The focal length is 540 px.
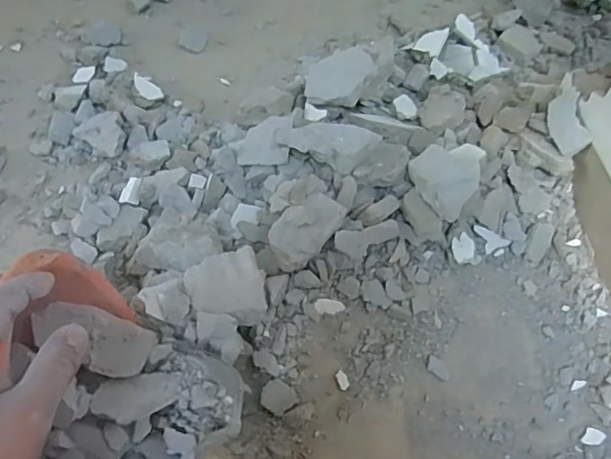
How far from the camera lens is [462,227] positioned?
62.9 centimetres

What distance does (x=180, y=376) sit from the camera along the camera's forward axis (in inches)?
18.39

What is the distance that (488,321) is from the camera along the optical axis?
599 mm

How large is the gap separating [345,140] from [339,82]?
0.339 feet

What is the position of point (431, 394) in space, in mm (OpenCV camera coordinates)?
(129, 169, 556)

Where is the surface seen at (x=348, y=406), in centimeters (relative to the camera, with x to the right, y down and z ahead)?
(4.4, 17.9, 54.4)

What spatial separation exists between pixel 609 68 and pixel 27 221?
70.7cm

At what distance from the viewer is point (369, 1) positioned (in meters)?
0.894

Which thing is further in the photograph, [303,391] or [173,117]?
[173,117]

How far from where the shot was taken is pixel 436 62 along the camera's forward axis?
2.411 feet

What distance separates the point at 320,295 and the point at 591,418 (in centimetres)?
30.0

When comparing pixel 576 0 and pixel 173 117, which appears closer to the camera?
pixel 173 117

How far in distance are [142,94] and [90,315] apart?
0.386 metres

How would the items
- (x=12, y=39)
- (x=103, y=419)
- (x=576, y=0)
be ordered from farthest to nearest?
(x=576, y=0)
(x=12, y=39)
(x=103, y=419)

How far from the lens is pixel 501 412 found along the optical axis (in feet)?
1.787

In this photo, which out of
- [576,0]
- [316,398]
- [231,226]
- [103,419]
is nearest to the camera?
[103,419]

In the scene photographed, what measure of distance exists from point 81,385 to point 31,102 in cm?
47.2

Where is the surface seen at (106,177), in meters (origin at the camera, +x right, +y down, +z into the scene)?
(-0.255, -0.066, 0.692)

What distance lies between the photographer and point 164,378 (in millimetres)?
465

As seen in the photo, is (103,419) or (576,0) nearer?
(103,419)

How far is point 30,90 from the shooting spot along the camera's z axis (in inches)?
30.30

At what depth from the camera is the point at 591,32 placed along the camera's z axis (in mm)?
862

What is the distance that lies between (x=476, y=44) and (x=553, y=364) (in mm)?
445
